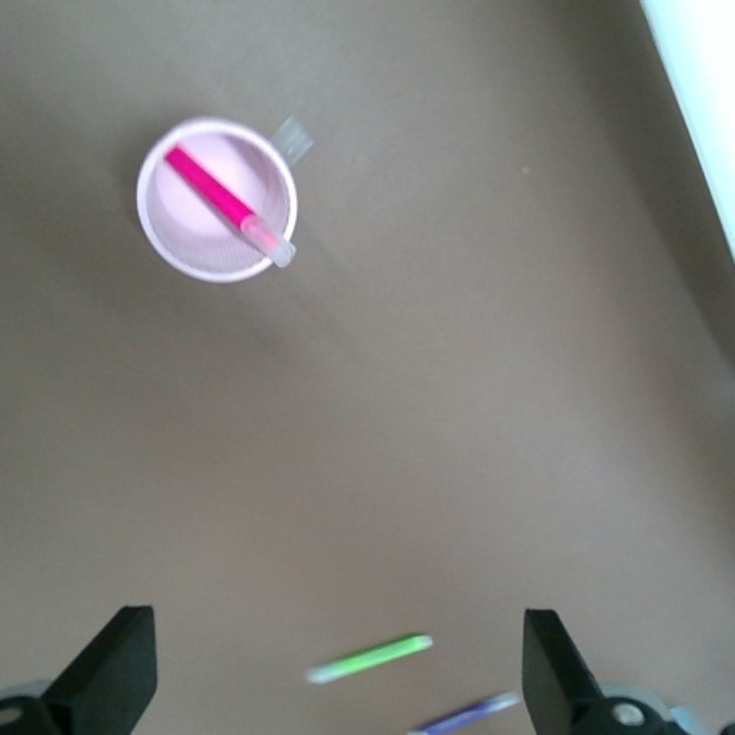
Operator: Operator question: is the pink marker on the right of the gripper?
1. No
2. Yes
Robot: 1
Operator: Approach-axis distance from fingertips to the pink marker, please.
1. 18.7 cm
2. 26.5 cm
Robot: 2
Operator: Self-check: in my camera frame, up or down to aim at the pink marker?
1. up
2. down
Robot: 1
